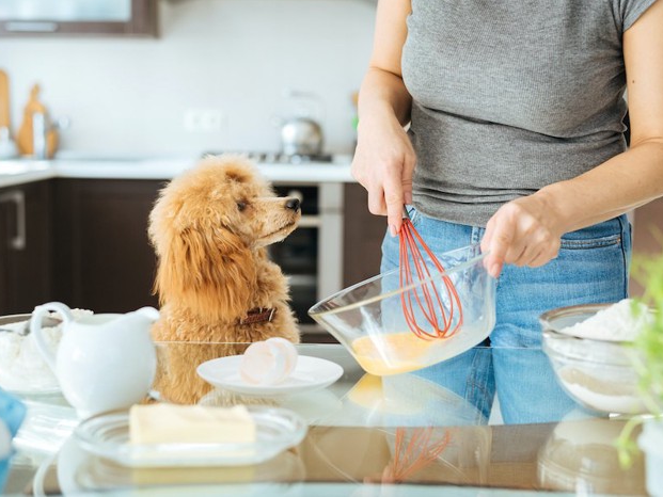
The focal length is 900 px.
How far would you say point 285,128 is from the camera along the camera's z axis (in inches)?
141

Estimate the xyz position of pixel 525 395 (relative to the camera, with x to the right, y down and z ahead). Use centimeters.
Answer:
(20, 15, 95)

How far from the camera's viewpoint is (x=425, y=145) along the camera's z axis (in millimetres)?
1378

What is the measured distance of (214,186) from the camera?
167 cm

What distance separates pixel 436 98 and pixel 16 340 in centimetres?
69

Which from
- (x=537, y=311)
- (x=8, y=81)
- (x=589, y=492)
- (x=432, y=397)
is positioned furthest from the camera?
(x=8, y=81)

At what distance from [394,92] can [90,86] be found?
264 cm

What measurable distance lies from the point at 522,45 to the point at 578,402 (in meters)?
0.55

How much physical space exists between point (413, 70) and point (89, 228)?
2.25m

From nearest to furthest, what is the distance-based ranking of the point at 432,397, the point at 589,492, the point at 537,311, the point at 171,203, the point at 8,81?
the point at 589,492 < the point at 432,397 < the point at 537,311 < the point at 171,203 < the point at 8,81

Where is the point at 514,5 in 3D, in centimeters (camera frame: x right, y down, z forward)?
(25, -34, 125)

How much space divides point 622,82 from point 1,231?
227cm

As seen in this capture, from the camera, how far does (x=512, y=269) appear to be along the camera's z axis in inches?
50.9

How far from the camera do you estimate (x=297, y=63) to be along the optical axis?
378 cm

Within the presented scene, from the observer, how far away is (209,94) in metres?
3.78

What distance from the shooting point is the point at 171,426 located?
2.34 ft

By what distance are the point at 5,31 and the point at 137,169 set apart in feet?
2.53

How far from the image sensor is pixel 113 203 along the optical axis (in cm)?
328

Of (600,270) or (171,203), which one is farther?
(171,203)

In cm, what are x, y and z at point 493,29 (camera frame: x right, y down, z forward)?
(23, -31, 126)

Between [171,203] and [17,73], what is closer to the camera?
[171,203]

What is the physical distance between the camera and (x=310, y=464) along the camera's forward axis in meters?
0.74

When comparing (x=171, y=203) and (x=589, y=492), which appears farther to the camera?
(x=171, y=203)
